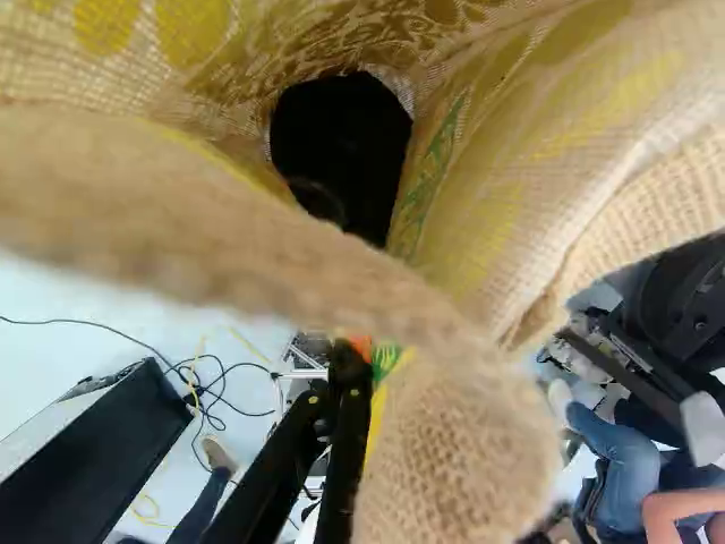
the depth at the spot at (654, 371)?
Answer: Its depth is about 23.6 inches.
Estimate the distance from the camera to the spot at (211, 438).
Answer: 50.5 inches.
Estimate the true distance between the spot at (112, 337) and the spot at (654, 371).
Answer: Estimated: 74.2 inches.
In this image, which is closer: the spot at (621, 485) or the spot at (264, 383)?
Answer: I'd say the spot at (621, 485).
